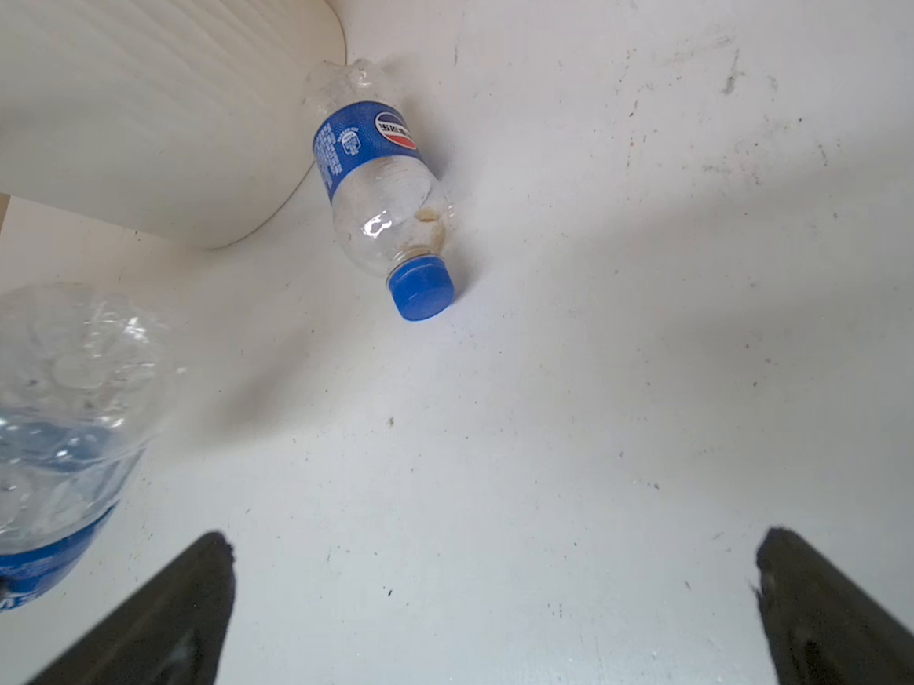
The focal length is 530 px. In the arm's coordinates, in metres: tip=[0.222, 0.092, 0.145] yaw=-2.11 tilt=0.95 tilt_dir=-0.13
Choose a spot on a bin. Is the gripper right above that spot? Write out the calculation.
Bin: pixel (49, 9)
Going straight down, the gripper lands at: (668, 528)
Error right in the picture ≈ -0.218 m
Error up in the picture ≈ 0.203 m
Picture right, in the arm's axes = (cos(yaw), sin(yaw)) = (cos(-2.11), sin(-2.11)) = (-0.513, -0.858)
Picture up, in the arm's axes = (-sin(yaw), cos(yaw)) = (0.858, -0.513)
Move = error right × picture right + error up × picture up = -0.218 × (-0.513, -0.858) + 0.203 × (0.858, -0.513) = (0.286, 0.083) m
Goal = tip + move = (0.222, 0.092) + (0.286, 0.083) = (0.508, 0.175) m
Length of the move = √(0.286² + 0.083²) = 0.298 m
Lined up (within 0.02 m)? 0.298 ≥ 0.02, so no
